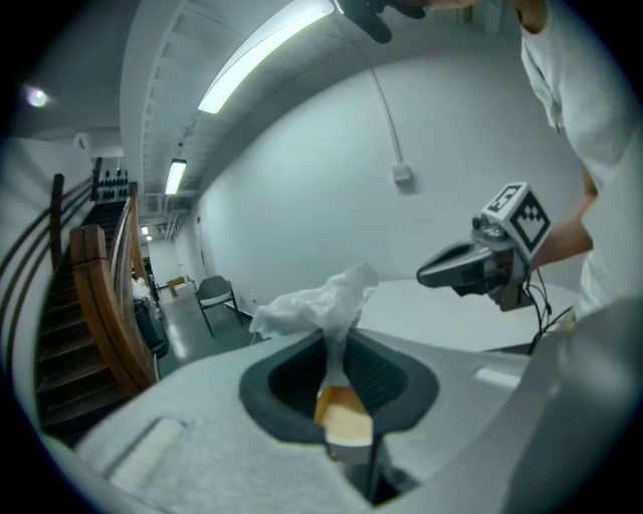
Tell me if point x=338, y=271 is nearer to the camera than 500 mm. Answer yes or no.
No
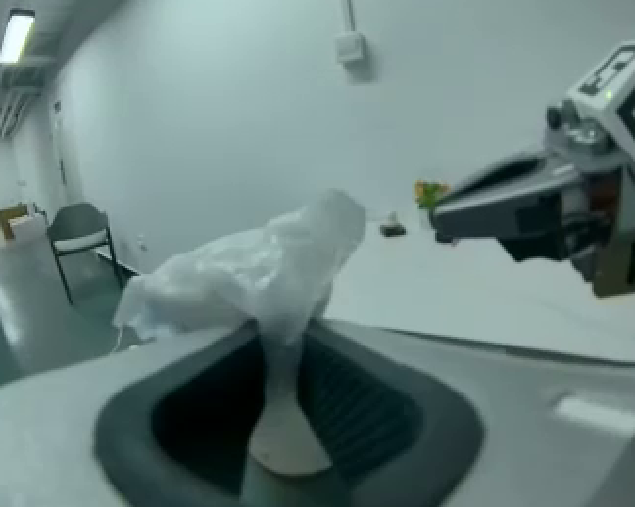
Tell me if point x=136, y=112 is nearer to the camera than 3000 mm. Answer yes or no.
Yes
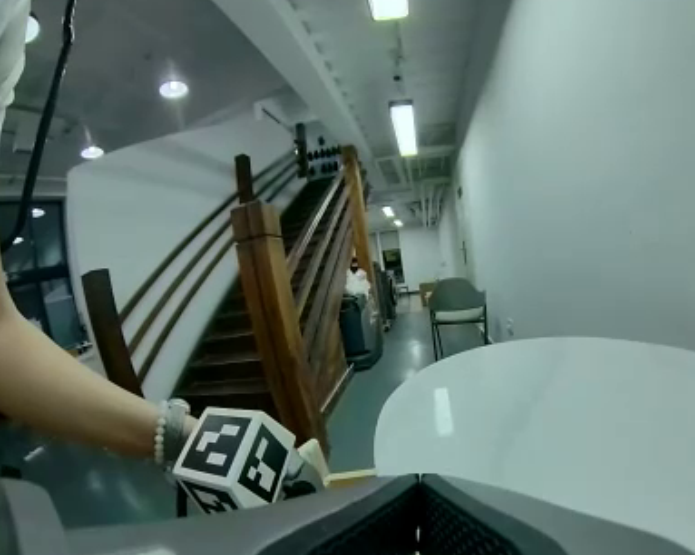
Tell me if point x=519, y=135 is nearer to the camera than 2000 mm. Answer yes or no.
Yes
